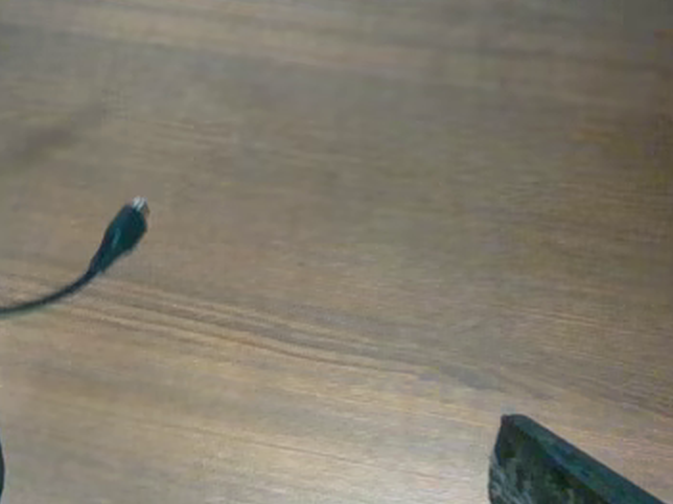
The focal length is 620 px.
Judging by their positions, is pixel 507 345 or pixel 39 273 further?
pixel 507 345

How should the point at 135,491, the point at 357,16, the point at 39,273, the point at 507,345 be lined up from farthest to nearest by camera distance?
1. the point at 357,16
2. the point at 507,345
3. the point at 39,273
4. the point at 135,491

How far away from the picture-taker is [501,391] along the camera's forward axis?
531 mm

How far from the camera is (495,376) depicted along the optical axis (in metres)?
0.534

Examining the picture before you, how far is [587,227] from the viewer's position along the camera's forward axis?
0.581 meters

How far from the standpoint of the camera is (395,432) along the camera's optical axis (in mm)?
511

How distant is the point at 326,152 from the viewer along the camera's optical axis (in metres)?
0.567

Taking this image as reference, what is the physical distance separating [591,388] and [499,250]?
0.431 feet

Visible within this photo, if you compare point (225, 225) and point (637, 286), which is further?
point (637, 286)

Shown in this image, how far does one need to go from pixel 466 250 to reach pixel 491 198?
55 millimetres

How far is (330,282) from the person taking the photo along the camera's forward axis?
0.535 metres

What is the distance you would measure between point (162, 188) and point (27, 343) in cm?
17.3

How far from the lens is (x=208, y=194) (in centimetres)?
54.1

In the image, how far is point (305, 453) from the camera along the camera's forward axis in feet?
1.629

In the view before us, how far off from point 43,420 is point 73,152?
0.764 feet

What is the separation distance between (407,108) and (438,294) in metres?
0.176

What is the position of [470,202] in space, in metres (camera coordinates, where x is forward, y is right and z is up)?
(0.572, 0.117, 0.045)

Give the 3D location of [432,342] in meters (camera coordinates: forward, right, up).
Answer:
(0.534, 0.077, -0.074)

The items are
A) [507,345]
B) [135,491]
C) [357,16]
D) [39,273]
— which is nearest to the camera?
[135,491]

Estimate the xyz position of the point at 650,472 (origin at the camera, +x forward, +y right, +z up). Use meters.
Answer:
(0.531, 0.242, -0.171)

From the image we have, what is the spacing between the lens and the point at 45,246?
1.668 feet

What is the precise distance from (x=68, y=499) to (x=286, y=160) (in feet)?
1.089
